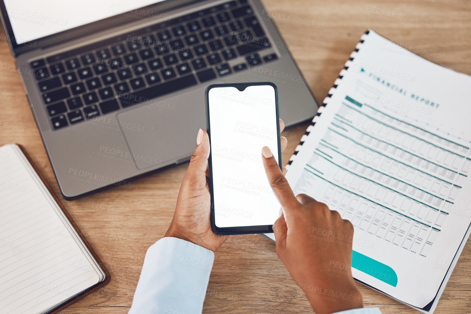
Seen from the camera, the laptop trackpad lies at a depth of 41.3 centimeters.
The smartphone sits 36.7 centimeters from the camera.
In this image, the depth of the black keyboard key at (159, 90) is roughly 42.5 centimeters.
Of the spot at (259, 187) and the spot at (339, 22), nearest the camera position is the spot at (259, 187).
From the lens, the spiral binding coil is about 42.8 centimeters away.
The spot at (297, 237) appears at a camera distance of 34.6 centimeters.
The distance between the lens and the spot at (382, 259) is 37.8 centimeters.
